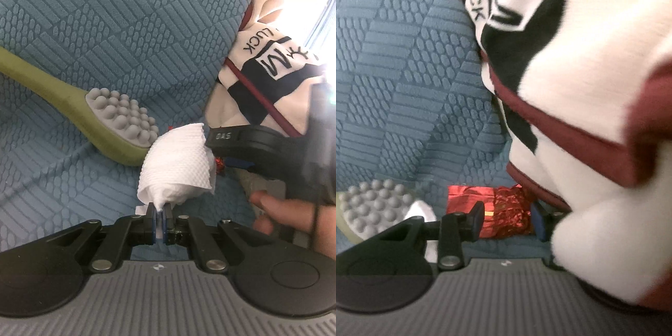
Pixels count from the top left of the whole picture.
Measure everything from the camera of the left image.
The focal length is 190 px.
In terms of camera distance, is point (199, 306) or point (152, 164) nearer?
point (199, 306)

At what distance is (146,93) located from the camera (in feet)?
0.93

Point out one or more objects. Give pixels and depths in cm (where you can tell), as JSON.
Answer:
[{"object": "printed plush cloth", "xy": [263, 64], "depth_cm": 22.6}, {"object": "crumpled white paper towel", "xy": [177, 165], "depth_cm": 15.6}, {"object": "blue textured cushion", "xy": [82, 64], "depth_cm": 21.5}, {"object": "foil", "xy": [220, 163]}, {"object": "green massage brush", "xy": [98, 114], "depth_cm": 19.0}]

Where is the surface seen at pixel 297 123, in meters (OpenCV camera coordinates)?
(0.156, -0.052, 0.191)

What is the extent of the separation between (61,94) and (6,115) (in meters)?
0.11

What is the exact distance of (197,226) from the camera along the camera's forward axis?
94 mm

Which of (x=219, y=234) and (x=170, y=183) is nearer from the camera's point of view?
(x=219, y=234)

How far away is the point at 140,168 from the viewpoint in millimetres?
240

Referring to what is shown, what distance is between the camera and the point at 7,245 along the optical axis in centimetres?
12.1

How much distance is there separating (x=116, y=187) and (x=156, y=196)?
0.08 meters

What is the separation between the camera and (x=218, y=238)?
9.1cm

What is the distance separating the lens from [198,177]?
15.3cm

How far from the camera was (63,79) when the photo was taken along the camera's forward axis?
21.4cm

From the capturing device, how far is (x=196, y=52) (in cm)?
25.8

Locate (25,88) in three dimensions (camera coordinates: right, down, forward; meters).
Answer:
(-0.187, -0.104, 0.188)

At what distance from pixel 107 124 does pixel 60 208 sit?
3.89 inches

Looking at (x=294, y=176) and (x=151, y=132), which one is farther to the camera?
(x=151, y=132)

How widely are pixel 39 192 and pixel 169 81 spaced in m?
0.24
